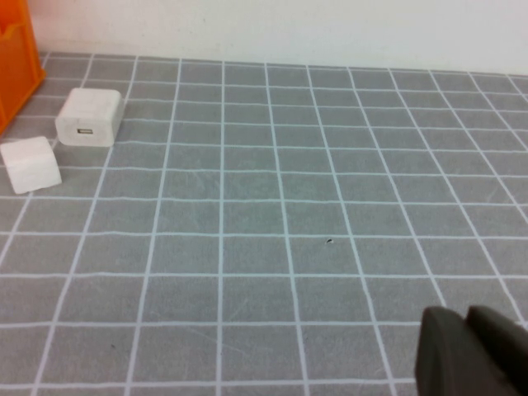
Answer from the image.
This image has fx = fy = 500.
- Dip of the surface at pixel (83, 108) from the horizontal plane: 2°
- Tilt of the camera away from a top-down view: 50°
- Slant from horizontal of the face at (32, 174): 83°
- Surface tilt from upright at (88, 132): 2°
